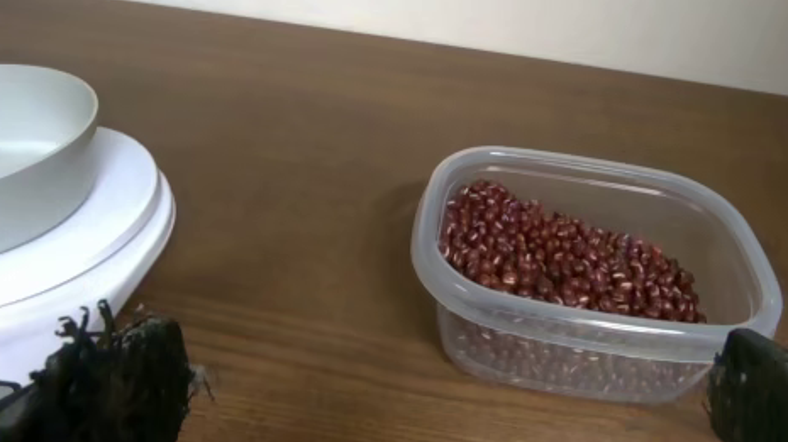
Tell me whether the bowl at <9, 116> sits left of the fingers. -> Yes.
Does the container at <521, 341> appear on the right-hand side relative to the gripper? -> Yes.
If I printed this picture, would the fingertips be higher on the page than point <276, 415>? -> Yes.
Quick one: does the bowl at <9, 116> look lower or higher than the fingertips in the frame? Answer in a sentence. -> The bowl at <9, 116> is higher in the frame.
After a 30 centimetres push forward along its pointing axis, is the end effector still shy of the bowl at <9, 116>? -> No.
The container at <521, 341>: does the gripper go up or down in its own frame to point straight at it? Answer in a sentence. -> In the end effector's frame, pointing straight at the container at <521, 341> requires the gripper to move down.
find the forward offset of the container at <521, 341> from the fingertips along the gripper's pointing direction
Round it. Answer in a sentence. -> Along the tool axis, the container at <521, 341> sits beyond the tool tip by 4 inches.
